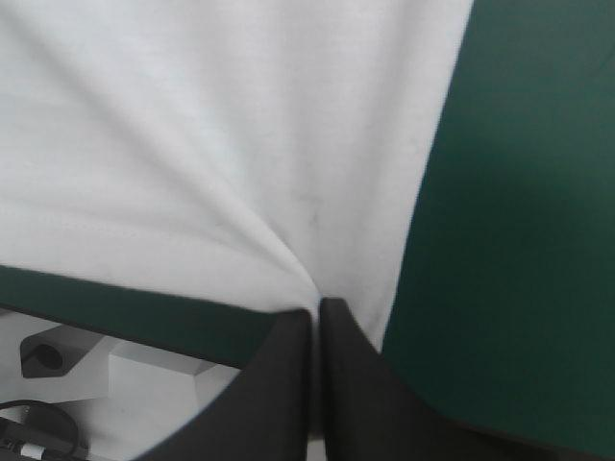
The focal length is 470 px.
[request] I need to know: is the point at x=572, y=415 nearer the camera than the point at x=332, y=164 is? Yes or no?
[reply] No.
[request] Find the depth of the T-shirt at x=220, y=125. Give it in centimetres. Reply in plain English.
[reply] The T-shirt at x=220, y=125 sits about 12.5 centimeters away.
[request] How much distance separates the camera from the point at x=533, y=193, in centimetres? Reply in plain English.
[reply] Looks like 12.0 centimeters.
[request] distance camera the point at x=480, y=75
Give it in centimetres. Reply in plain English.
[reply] I'd estimate 11.2 centimeters.
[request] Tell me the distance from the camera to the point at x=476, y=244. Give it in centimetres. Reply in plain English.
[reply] Close to 12.8 centimeters.
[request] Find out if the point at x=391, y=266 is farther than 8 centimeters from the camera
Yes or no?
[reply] Yes.
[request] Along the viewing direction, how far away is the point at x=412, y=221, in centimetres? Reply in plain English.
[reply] 12.9 centimeters, roughly.
